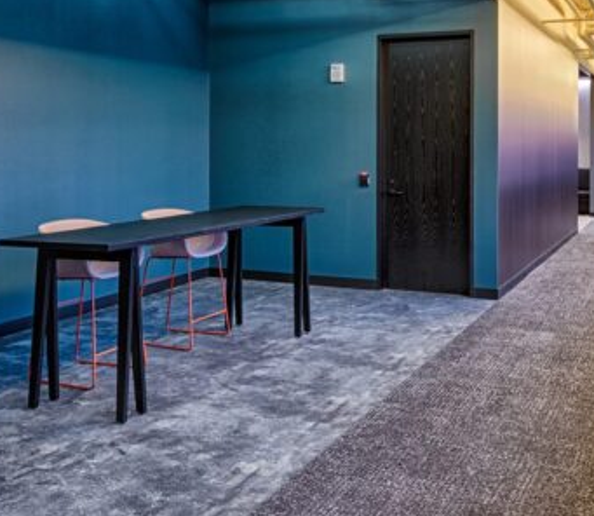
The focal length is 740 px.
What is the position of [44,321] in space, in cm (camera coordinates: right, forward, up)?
(-126, 386, -31)

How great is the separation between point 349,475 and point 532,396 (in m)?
1.30

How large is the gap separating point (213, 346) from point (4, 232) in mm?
1659

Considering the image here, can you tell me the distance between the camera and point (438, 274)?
6634mm

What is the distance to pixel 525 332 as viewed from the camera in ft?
16.7

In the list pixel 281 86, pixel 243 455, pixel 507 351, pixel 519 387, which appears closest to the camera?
pixel 243 455

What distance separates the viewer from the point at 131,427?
11.6ft

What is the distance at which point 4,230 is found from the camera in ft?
17.1

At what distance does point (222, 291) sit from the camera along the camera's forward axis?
264 inches

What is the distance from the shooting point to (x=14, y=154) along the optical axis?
523 centimetres

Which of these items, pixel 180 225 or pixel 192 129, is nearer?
pixel 180 225

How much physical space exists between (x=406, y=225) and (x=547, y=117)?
2.97 metres

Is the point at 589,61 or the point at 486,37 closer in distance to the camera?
the point at 486,37

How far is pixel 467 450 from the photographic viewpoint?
311cm

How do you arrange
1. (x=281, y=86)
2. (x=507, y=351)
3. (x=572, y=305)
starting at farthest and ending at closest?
(x=281, y=86) > (x=572, y=305) > (x=507, y=351)

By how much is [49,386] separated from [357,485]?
1.93 meters

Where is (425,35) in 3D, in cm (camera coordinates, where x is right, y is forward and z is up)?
(114, 633, 197)

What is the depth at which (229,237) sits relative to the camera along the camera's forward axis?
5.48 metres

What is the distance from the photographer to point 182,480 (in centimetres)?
298

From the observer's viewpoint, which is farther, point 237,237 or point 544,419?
point 237,237

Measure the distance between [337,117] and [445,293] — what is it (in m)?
1.89

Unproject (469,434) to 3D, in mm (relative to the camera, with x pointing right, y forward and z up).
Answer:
(759, 3281, -768)

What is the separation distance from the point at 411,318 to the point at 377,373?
4.89ft
